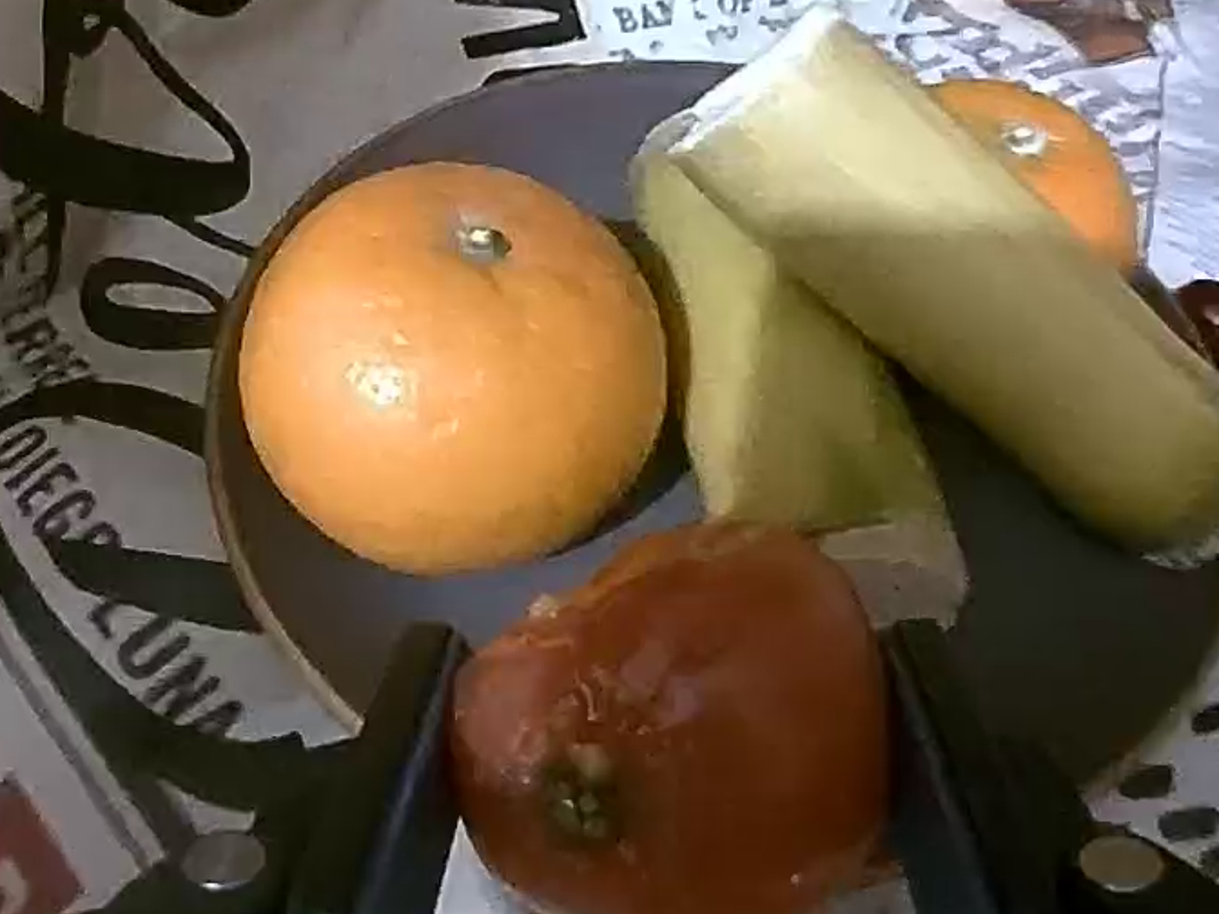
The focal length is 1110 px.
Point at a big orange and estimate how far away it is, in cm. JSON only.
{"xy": [448, 338], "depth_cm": 14.9}
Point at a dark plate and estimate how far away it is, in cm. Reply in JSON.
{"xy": [1083, 641], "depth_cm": 17.4}
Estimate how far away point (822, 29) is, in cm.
15.8
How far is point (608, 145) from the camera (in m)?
0.254
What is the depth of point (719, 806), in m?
0.091
